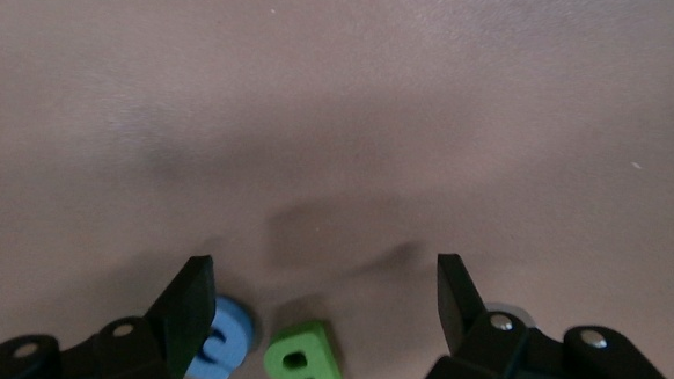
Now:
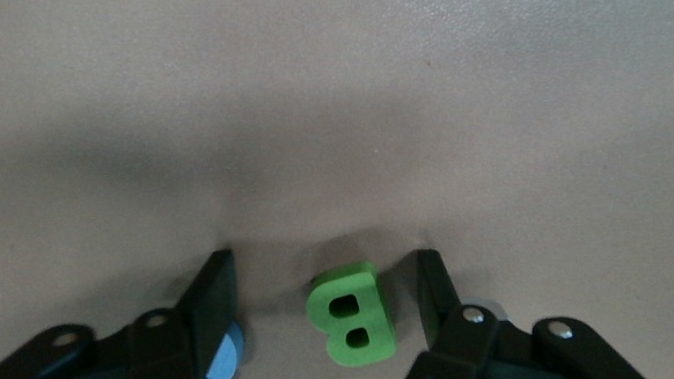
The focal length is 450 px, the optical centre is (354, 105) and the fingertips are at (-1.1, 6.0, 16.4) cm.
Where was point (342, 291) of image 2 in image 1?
[293, 348]
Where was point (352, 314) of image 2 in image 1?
[302, 367]
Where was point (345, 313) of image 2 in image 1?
[297, 365]
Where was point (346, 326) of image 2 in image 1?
[298, 376]
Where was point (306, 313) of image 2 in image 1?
[267, 364]
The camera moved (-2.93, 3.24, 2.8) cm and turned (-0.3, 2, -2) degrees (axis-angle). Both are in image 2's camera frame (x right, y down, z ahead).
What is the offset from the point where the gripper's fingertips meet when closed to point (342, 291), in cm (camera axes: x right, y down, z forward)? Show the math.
In image 1: (293, 348)
Lens distortion: small
Without the rotation = (293, 348) rotated by (0.3, -2, 2) degrees = (269, 344)
Parallax in x = 269 - 342 = -73 px
Pixels from centre = 269 - 354 = -85 px
Depth = (focal length * move right - pixels from centre * move ahead) / parallax = (450 * (-2.93) - (-85) * 2.8) / (-73) = (-1318.5 - (-238)) / (-73) = -1080.5 / (-73) = 14.8 cm
Right of the camera = (x - centre x) * depth / focal length = (342 - 354) * 14.8 / 450 = -0.4 cm
Down from the camera = (y - centre y) * depth / focal length = (291 - 105) * 14.8 / 450 = 6.1 cm
From the fingertips = (right, down, depth) - fingertips = (-0.4, 6.1, 14.8) - (-1.1, 6.0, 16.4) = (0.7, 0.1, -1.6) cm
If I closed now, would that point be between the fingertips? yes
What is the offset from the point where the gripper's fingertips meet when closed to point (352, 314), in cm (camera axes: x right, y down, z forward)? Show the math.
In image 1: (302, 367)
Lens distortion: small
Without the rotation = (302, 367) rotated by (0.3, -2, 2) degrees = (277, 363)
Parallax in x = 277 - 352 = -75 px
Pixels from centre = 277 - 354 = -77 px
Depth = (focal length * move right - pixels from centre * move ahead) / parallax = (450 * (-2.93) - (-77) * 2.8) / (-75) = (-1318.5 - (-215.6)) / (-75) = -1102.9 / (-75) = 14.7 cm
Right of the camera = (x - centre x) * depth / focal length = (352 - 354) * 14.7 / 450 = -0.1 cm
Down from the camera = (y - centre y) * depth / focal length = (314 - 105) * 14.7 / 450 = 6.8 cm
From the fingertips = (right, down, depth) - fingertips = (-0.1, 6.8, 14.7) - (-1.1, 6.0, 16.4) = (1.0, 0.8, -1.7) cm
If I closed now, would that point be between the fingertips? yes
